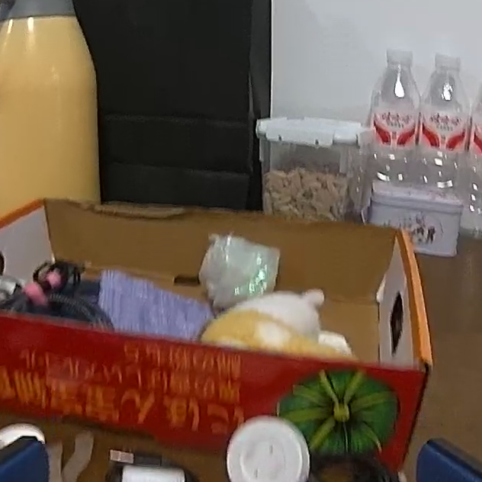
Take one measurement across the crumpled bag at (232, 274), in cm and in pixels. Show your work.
Physical span ≈ 5.8 cm
Edges: (201, 267), (275, 285)
Apparent span = √((275 - 201)² + (285 - 267)²) = 76 px
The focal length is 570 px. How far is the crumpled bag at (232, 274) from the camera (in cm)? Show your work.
Distance from the camera = focal length · physical span / apparent span = 570 · 5.8 / 76 = 43.5 cm
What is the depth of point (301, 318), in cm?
34.3
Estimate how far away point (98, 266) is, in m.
0.515
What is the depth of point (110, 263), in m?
0.512
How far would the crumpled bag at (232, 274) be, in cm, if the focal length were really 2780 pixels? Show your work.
Distance from the camera = focal length · physical span / apparent span = 2780 · 5.8 / 76 = 212.2 cm
